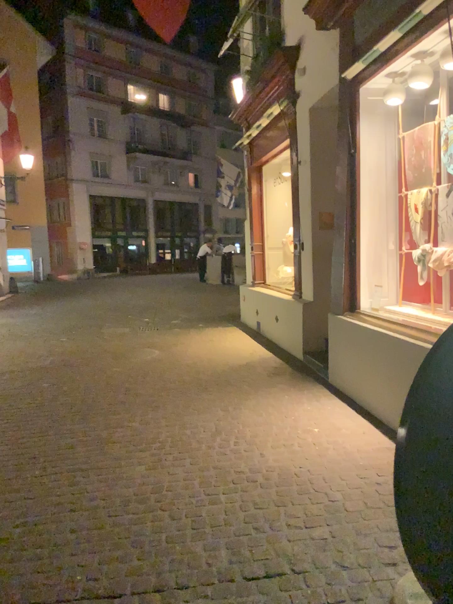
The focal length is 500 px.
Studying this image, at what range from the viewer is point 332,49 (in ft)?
16.1

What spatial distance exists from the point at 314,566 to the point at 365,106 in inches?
150

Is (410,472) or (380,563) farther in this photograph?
(380,563)

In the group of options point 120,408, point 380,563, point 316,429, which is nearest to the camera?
point 380,563

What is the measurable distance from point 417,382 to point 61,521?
2282 millimetres

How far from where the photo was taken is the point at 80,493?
311 cm

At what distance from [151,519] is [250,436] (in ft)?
3.92

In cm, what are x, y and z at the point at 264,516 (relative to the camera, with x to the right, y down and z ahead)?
(21, 118, 268)

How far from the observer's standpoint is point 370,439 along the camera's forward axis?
11.7ft

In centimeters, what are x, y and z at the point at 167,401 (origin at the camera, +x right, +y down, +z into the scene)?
(-55, 101, 479)

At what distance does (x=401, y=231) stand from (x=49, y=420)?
349cm

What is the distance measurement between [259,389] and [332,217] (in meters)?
1.84

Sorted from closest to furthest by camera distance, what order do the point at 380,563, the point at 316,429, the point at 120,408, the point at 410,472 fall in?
1. the point at 410,472
2. the point at 380,563
3. the point at 316,429
4. the point at 120,408

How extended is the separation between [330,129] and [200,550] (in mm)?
3957

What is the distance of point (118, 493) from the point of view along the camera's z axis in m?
3.07

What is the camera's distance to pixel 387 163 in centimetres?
448

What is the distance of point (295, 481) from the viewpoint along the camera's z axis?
303 centimetres

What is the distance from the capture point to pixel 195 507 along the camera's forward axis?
2830mm

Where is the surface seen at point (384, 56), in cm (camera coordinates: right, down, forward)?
(122, -183, 387)

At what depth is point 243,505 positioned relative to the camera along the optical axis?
281 centimetres

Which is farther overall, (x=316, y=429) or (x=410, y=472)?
(x=316, y=429)

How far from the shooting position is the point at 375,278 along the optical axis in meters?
4.62
